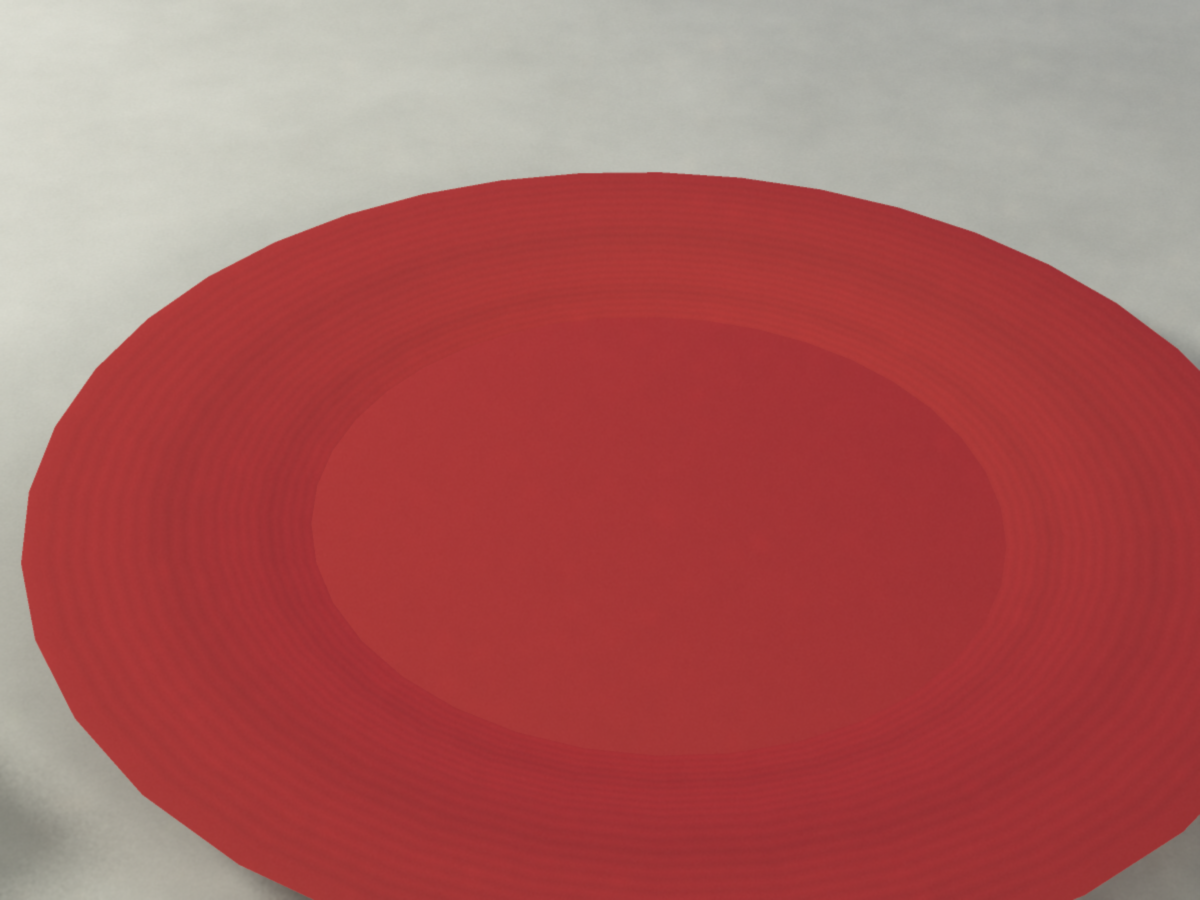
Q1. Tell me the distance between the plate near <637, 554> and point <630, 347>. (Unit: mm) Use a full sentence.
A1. The estimated distance from point <630, 347> to the plate near <637, 554> is 74 mm.

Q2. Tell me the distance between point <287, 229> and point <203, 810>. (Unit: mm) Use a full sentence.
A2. The estimated distance from point <203, 810> to point <287, 229> is 214 mm.

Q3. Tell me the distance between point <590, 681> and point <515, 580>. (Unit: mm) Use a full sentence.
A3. The estimated distance from point <515, 580> to point <590, 681> is 30 mm.

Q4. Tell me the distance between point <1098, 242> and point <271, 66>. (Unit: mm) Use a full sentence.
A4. The estimated distance from point <271, 66> to point <1098, 242> is 265 mm.

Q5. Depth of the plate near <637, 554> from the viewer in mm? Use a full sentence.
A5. From where the picture was taken, the plate near <637, 554> is about 295 mm away.

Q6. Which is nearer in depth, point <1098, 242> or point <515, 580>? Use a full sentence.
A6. Out of point <1098, 242> and point <515, 580>, closest to the camera is point <515, 580>.

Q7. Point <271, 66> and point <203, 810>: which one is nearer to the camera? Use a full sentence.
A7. Out of point <271, 66> and point <203, 810>, closest to the camera is point <203, 810>.

